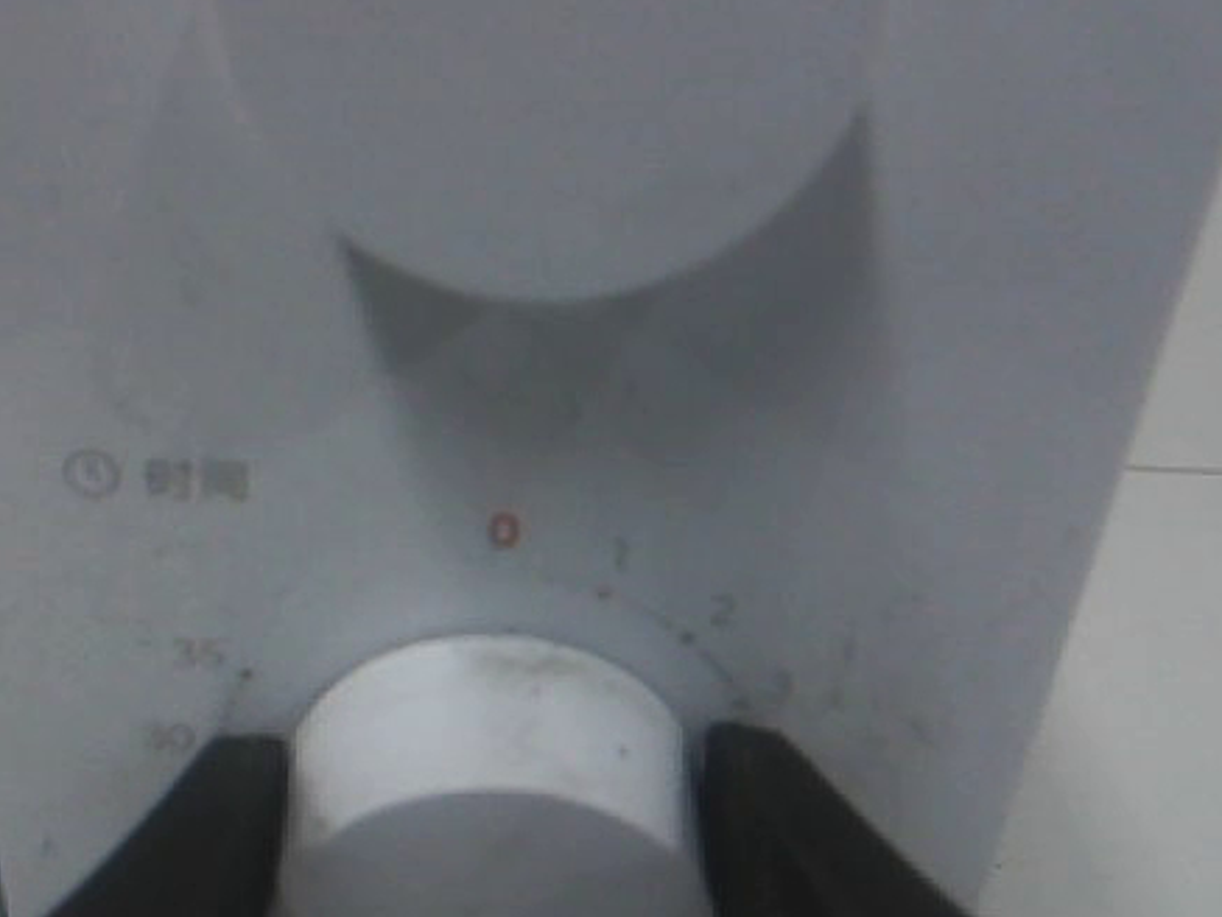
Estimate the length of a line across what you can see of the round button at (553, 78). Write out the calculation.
True size ≈ 3.4 cm
Endpoints: (236, 78), (865, 78)
Size in the image = 865 - 236 = 629 px
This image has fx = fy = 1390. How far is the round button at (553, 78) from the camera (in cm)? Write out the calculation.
Depth = focal length · true size / size in the image = 1390 · 3.4 / 629 = 7.5 cm
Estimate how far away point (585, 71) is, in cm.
7.6
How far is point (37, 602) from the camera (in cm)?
11.6
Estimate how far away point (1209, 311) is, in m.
0.501
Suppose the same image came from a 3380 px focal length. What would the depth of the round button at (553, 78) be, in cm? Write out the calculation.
Depth = focal length · true size / size in the image = 3380 · 3.4 / 629 = 18.3 cm
